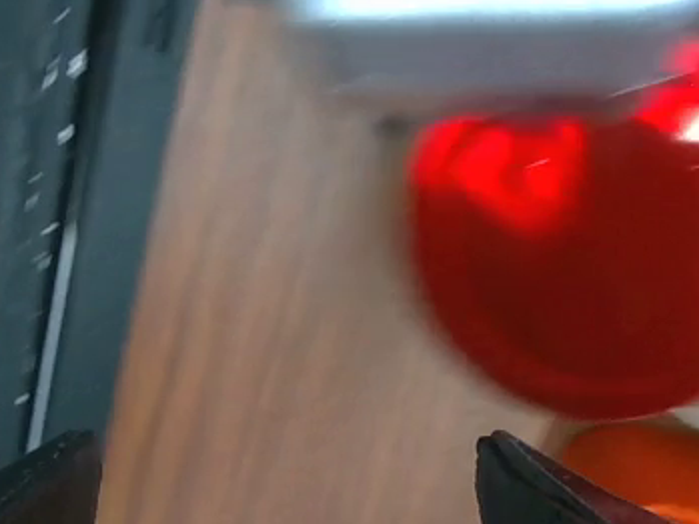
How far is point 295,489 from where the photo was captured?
0.976 ft

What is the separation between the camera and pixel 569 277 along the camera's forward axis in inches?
4.90

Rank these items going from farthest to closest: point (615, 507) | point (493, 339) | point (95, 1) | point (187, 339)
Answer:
point (187, 339) → point (95, 1) → point (493, 339) → point (615, 507)

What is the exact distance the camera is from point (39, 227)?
0.910 feet

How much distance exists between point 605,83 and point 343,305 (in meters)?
0.19

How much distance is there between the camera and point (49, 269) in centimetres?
28.3

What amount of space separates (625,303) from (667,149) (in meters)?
0.02

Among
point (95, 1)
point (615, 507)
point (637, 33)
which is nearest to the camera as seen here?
point (637, 33)

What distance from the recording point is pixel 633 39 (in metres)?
0.08

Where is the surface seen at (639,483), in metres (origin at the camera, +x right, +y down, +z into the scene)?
(0.086, 0.066, 0.234)

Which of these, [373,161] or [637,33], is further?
[373,161]

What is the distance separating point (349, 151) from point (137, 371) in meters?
0.12

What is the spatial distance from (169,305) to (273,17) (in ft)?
0.34

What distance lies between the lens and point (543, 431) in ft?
0.92

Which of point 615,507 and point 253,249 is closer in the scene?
point 615,507

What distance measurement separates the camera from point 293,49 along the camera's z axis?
0.25 m

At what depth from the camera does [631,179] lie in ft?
0.39

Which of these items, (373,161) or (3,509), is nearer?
(3,509)

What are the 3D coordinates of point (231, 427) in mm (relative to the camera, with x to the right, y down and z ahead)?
(-45, 63, 293)

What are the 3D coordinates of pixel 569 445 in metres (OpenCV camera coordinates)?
(0.077, 0.065, 0.278)

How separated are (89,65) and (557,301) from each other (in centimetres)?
19.4

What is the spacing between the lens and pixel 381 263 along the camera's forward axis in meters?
0.27

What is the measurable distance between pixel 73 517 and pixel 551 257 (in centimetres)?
8.9
